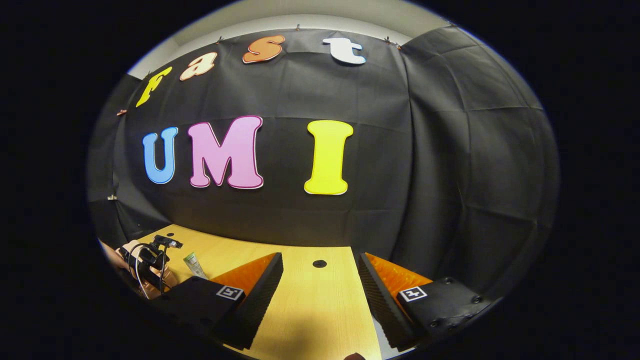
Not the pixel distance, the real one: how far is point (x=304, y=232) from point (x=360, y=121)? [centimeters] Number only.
56.0
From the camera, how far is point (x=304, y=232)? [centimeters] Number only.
64.2
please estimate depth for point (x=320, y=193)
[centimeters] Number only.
60.6
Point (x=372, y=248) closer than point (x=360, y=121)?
no
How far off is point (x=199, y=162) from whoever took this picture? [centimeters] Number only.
52.6
